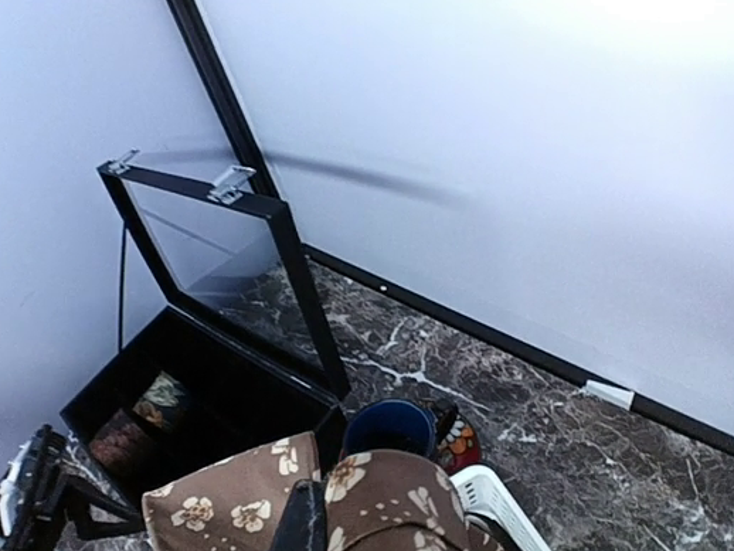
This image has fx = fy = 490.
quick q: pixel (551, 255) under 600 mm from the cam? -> Yes
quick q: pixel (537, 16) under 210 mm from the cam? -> No
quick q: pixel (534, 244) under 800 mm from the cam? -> Yes
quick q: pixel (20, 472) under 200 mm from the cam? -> No
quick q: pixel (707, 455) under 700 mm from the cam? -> Yes
